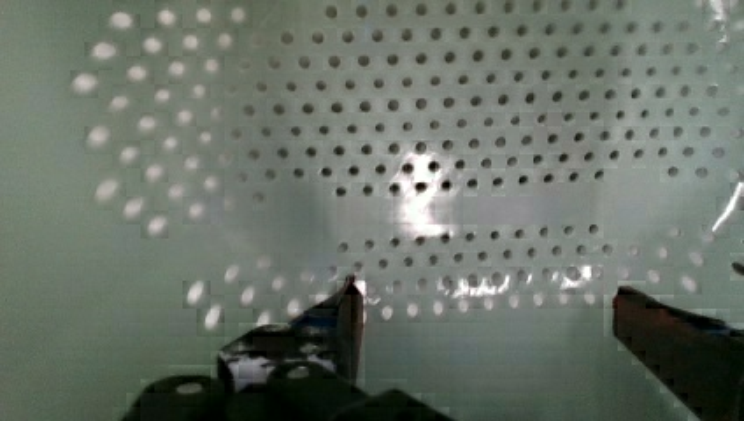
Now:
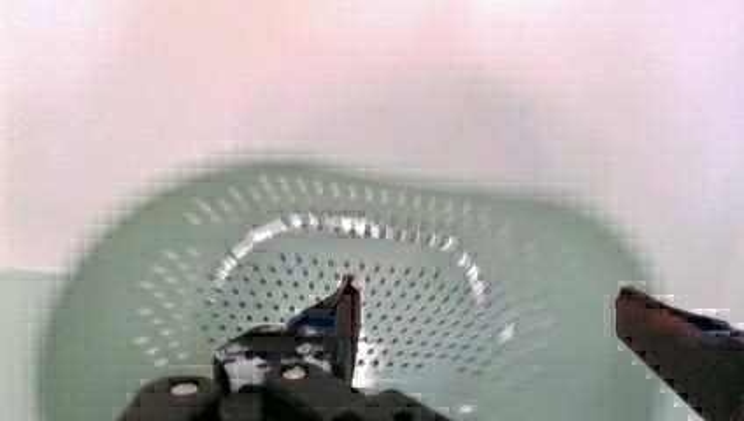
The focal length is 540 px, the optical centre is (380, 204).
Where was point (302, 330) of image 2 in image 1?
on the gripper
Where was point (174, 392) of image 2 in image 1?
on the gripper
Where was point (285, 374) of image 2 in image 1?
on the gripper
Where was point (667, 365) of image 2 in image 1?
on the gripper
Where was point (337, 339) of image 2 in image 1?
on the gripper
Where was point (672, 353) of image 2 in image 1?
on the gripper
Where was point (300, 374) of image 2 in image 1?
on the gripper
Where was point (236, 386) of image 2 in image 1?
on the gripper
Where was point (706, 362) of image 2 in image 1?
on the gripper
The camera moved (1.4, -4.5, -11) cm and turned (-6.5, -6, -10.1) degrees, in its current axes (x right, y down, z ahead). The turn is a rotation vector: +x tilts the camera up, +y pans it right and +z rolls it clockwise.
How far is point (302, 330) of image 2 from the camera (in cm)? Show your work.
In image 1: it moves with the camera, so can't triangulate
Depth ≈ 12.5 cm
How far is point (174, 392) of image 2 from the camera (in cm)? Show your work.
In image 1: it moves with the camera, so can't triangulate
Depth ≈ 9.7 cm
